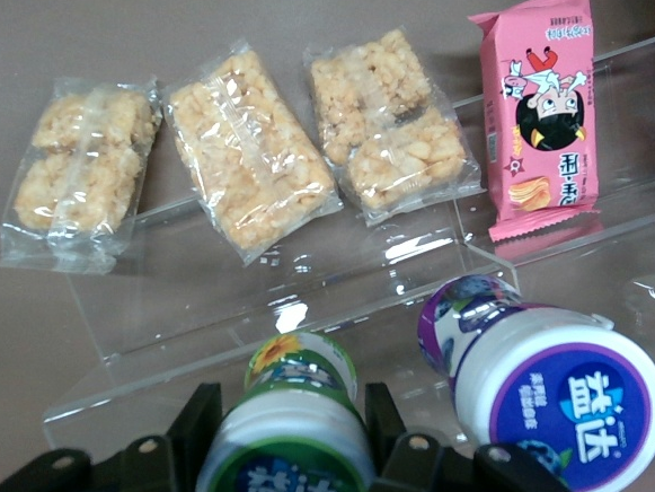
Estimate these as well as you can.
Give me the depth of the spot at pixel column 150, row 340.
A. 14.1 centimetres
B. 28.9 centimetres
B
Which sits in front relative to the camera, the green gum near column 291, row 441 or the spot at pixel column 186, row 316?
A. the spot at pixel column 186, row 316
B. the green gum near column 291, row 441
B
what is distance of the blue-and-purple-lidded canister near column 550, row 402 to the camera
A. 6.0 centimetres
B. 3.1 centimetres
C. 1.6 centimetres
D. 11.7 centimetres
D
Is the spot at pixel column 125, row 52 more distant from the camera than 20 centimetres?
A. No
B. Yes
B
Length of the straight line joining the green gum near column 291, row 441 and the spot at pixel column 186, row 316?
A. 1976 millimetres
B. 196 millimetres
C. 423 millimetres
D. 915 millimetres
B
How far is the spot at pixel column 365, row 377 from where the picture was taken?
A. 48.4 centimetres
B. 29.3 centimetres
B
